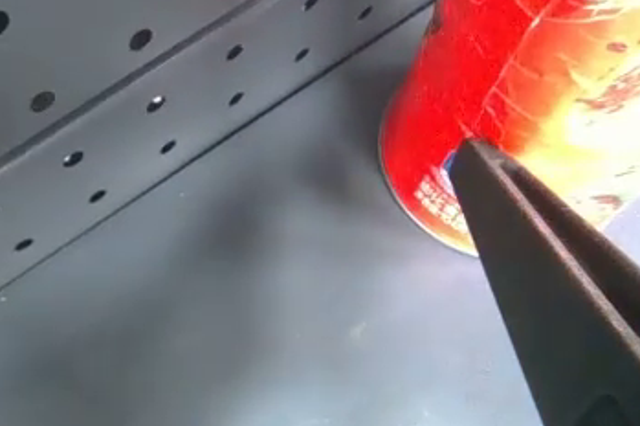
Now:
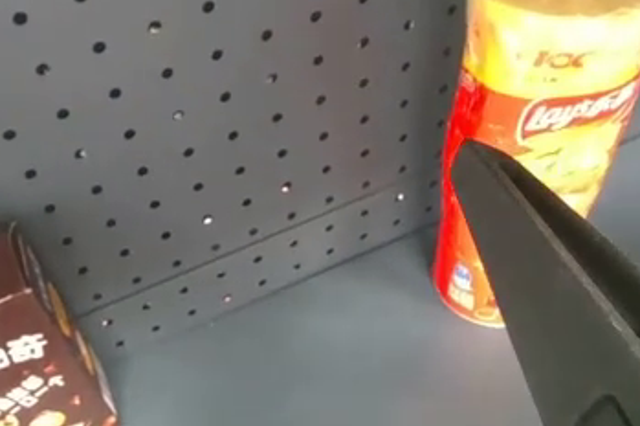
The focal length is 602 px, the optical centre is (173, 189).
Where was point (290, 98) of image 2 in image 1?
out of view
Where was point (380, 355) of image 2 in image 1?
[382, 311]
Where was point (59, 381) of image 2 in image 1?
out of view
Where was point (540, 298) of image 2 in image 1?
on the gripper
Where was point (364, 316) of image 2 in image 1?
[334, 225]
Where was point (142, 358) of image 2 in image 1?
out of view
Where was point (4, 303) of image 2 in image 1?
out of view
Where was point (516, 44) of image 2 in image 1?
out of view
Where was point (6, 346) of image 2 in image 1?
out of view
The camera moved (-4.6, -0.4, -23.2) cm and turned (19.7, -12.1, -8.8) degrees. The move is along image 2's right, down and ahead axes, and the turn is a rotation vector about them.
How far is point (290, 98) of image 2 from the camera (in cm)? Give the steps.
Same point in image 1: out of view, so can't triangulate
Depth ≈ 29.9 cm
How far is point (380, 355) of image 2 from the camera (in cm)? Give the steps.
Same point in image 1: (382, 311)
Lens distortion: small
Without the rotation = (382, 311) rotated by (-19.7, 12.1, 8.8) degrees = (543, 637)
Parallax in y = 637 − 355 = 282 px
Pixels from centre = 637 − 189 = 448 px
Depth = (focal length × move down − pixels from centre × move ahead) / parallax = (602 × (-0.4) − 448 × (-23.2)) / 282 = (-240.8 − (-10393.6)) / 282 = 10152.8 / 282 = 36.0 cm
